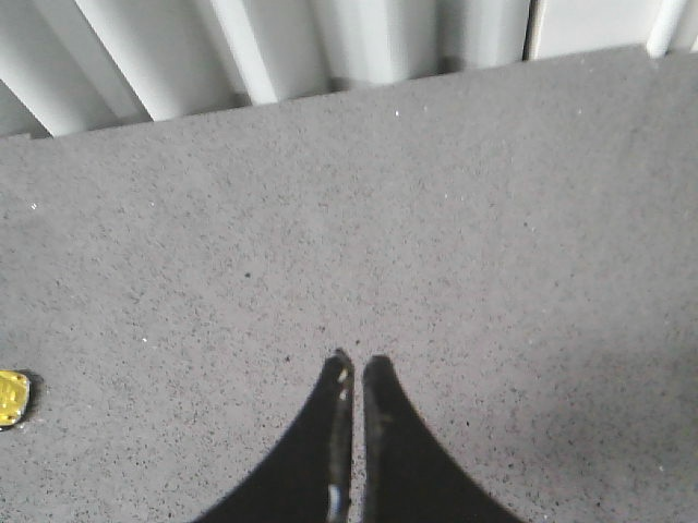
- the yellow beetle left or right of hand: left
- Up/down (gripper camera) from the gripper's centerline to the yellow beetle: down
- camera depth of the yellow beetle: 17.4 in
